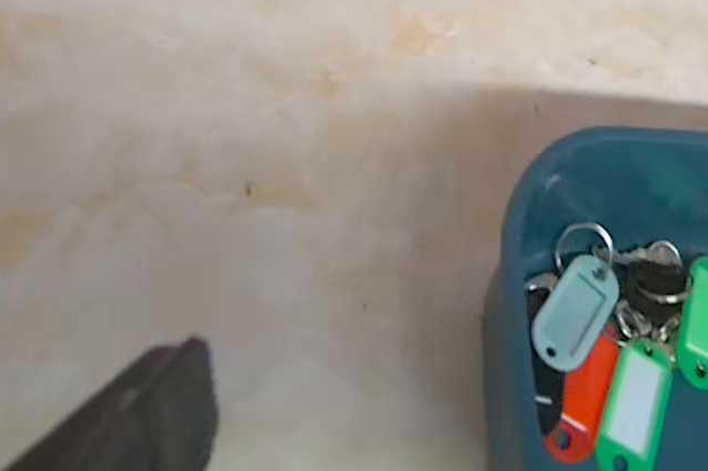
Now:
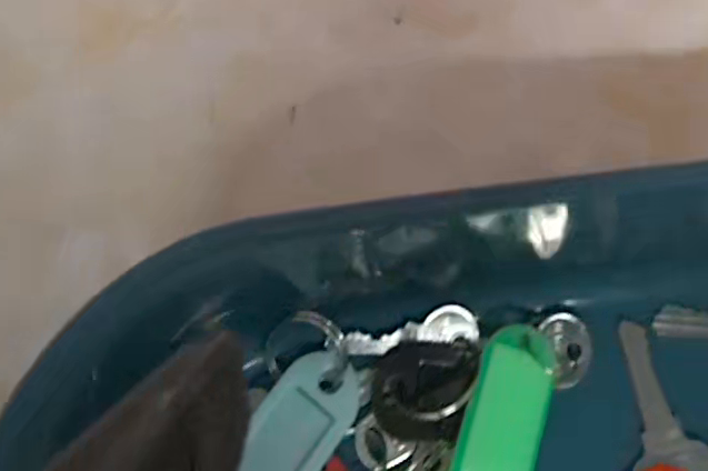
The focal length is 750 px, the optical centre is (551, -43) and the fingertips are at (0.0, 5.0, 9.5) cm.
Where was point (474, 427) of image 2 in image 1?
[690, 316]
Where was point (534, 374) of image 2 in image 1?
out of view
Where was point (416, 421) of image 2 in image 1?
[658, 302]
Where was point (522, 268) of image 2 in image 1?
[706, 225]
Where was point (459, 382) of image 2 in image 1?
[678, 285]
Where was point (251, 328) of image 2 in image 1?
[540, 235]
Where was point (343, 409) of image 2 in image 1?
[610, 292]
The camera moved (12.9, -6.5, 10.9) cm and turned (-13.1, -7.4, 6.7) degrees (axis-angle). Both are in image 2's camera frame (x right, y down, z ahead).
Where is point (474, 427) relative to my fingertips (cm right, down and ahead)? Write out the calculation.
Match in image 1: (690, 316)
Lens distortion: small
Corrected for the turn = (690, 316) rotated by (13.1, 7.4, -6.7) degrees = (809, 109)
Shift in x = 809 - 474 = 335 px
Pixels from centre = 809 - 551 = 258 px
Depth = (focal length × move right - pixels from centre × move ahead) / shift = (750 × 12.9 - 258 × 10.9) / 335 = (9675 - 2812.2) / 335 = 6862.8 / 335 = 20.5 cm
Right of the camera ≈ -2.1 cm
Down from the camera ≈ 12.0 cm
From the fingertips = (right, down, depth) - fingertips = (-2.1, 12.0, 20.5) - (0.0, 5.0, 9.5) = (-2.1, 7.0, 11.0) cm
Between the fingers? no
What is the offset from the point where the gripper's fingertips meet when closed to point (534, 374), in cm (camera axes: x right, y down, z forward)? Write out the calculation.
Match in image 1: out of view, so can't triangulate
Depth by eye ≈ 21.1 cm
Right of the camera ≈ -0.5 cm
Down from the camera ≈ 11.0 cm
From the fingertips = (right, down, depth) - fingertips = (-0.5, 11.0, 21.1) - (0.0, 5.0, 9.5) = (-0.5, 6.0, 11.6) cm
Between the fingers? no
